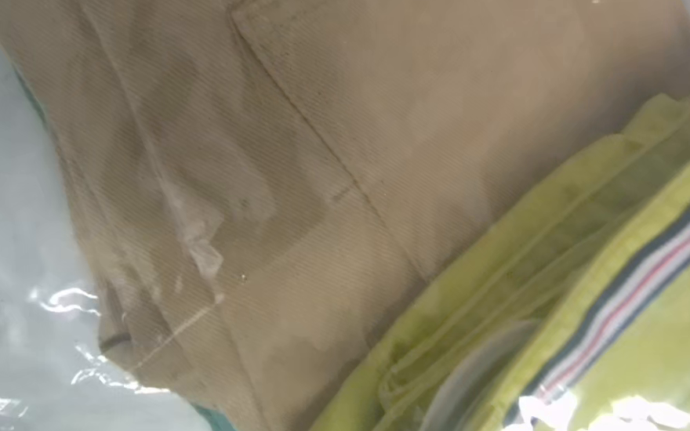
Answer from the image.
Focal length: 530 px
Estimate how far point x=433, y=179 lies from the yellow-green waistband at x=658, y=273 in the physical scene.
about 8.0 centimeters
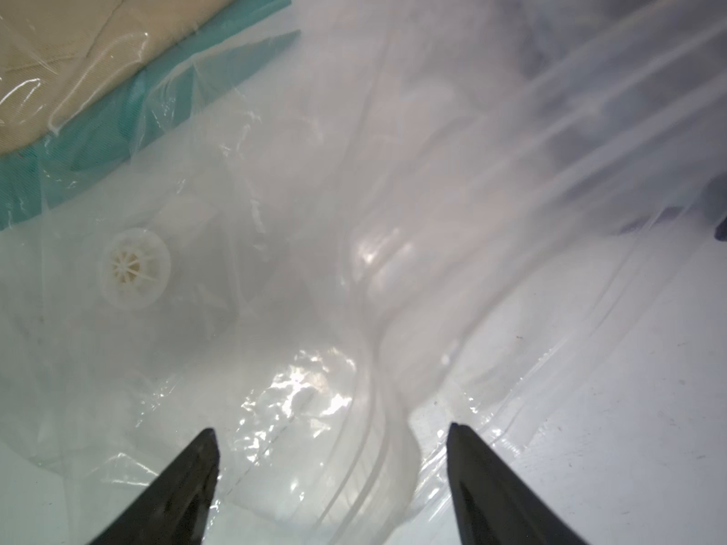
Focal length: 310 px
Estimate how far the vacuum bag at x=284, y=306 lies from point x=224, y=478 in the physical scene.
about 11.3 centimeters
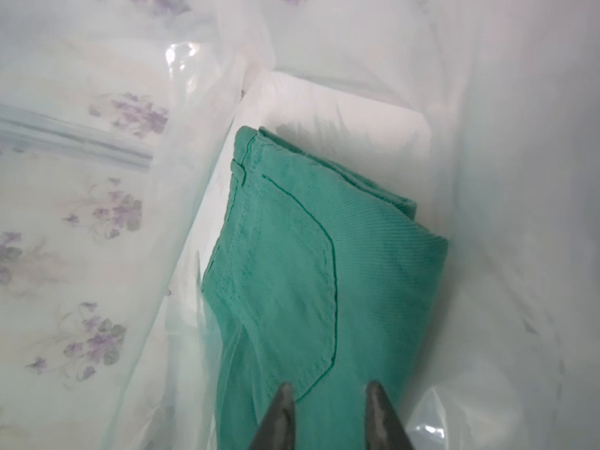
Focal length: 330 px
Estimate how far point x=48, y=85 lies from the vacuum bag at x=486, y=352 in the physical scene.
about 65.7 centimeters
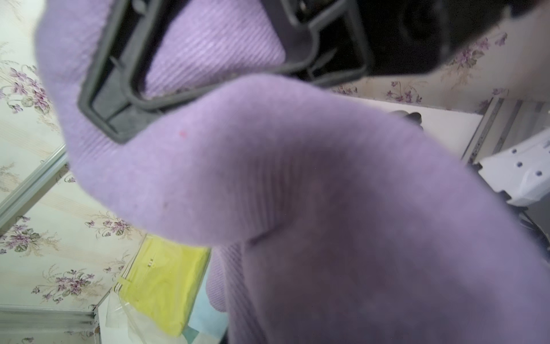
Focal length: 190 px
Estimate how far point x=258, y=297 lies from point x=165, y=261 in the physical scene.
about 60.1 centimeters
